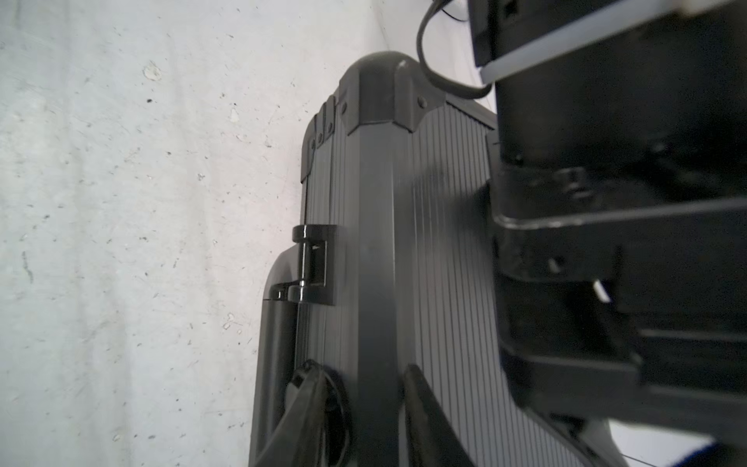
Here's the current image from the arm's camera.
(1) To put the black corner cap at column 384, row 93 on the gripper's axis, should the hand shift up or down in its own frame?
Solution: up
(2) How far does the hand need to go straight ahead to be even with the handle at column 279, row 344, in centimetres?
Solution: 3.5 centimetres
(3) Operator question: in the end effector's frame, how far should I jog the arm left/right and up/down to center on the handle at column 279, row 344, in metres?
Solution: left: 0.050 metres, then down: 0.020 metres
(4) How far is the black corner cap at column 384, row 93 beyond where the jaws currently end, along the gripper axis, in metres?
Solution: 0.070 metres
